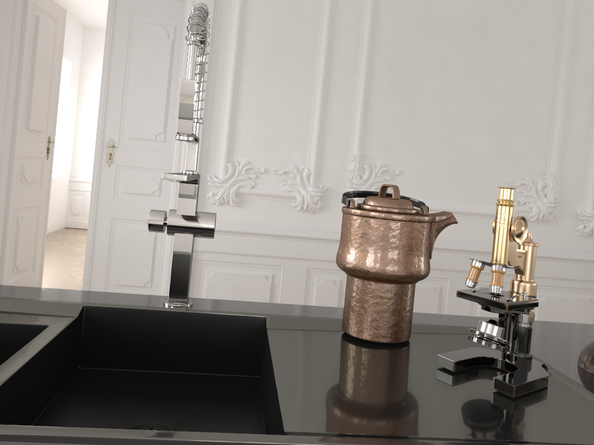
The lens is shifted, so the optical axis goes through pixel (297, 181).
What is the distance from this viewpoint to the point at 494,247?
782mm

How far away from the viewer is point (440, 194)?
3550 millimetres

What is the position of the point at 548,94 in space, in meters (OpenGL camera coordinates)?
(1.78, 0.61, -3.62)

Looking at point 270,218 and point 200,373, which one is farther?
point 270,218

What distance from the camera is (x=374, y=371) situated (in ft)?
2.55

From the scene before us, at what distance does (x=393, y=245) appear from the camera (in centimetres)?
88

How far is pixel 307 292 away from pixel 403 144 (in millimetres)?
1201

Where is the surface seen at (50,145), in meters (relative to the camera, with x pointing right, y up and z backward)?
(-2.09, 0.31, -4.35)

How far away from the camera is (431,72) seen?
3525 millimetres

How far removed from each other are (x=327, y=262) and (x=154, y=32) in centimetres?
214

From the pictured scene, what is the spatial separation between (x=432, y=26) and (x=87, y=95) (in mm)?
6449

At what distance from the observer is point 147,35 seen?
385 centimetres

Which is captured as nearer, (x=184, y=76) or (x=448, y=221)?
(x=448, y=221)

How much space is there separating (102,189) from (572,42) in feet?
11.7

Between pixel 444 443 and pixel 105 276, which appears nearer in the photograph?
pixel 444 443

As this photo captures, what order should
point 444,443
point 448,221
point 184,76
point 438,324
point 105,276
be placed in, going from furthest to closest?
point 105,276 → point 184,76 → point 438,324 → point 448,221 → point 444,443

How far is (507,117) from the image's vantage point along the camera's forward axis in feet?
11.8

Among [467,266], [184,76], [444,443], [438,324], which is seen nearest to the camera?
[444,443]

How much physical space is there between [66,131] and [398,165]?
617 cm

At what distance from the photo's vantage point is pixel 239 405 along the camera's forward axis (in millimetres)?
865

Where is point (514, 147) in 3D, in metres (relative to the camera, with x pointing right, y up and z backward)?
(1.53, 0.24, -3.60)

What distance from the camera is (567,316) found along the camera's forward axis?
3.65 metres

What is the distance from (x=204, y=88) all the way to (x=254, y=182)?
69 cm
